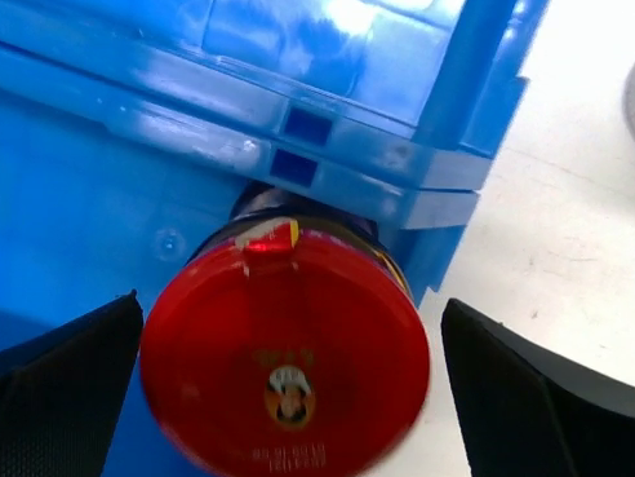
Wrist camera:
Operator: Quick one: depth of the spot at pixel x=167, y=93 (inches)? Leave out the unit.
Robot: 4.9
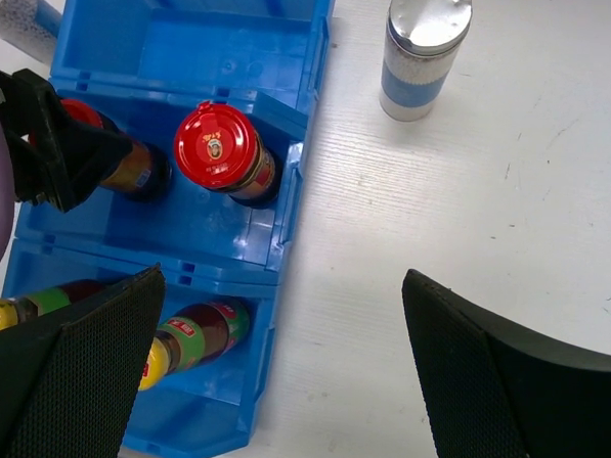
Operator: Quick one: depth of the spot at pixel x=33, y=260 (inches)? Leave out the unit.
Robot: 14.4
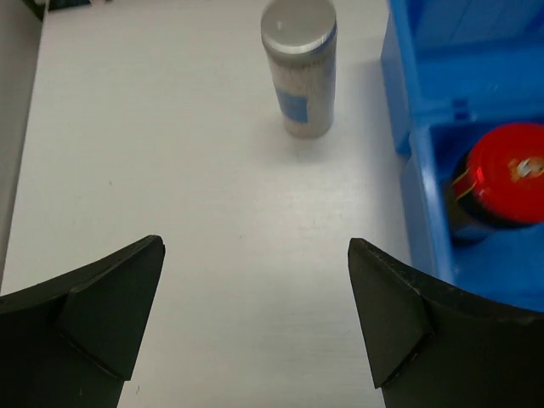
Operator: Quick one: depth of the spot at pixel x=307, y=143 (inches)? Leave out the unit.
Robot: 15.1
